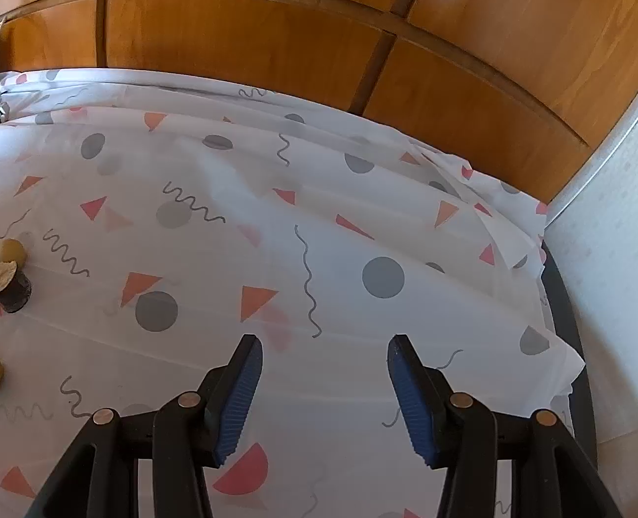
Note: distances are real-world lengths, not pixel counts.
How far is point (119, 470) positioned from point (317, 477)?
0.133m

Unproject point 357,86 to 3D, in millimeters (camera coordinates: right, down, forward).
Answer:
(47, -213, 329)

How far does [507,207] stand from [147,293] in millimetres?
380

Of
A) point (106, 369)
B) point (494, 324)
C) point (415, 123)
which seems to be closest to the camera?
point (106, 369)

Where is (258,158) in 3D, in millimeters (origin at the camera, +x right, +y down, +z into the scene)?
(-55, -92, 263)

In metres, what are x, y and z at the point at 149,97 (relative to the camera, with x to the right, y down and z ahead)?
(-0.202, -0.191, 0.281)

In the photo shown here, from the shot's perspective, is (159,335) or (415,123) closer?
(159,335)

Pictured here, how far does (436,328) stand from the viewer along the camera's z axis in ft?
0.687

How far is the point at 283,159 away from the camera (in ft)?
0.876

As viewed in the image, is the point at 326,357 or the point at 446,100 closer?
the point at 326,357

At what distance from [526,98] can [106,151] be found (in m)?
0.506

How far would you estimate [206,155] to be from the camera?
24.9 centimetres

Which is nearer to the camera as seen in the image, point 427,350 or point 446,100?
point 427,350

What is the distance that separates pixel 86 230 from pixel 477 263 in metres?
0.368

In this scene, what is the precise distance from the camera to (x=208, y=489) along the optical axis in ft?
0.410

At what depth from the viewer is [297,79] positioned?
327 mm

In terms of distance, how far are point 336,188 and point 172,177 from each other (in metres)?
0.152

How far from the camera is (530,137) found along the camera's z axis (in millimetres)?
339

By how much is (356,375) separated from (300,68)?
0.335m

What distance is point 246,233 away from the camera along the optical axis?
23.6 cm

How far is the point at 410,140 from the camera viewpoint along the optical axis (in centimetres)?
36.4

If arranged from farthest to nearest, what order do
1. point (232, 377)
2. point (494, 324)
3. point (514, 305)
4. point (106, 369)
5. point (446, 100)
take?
point (446, 100), point (514, 305), point (494, 324), point (106, 369), point (232, 377)

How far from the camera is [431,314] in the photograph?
209mm
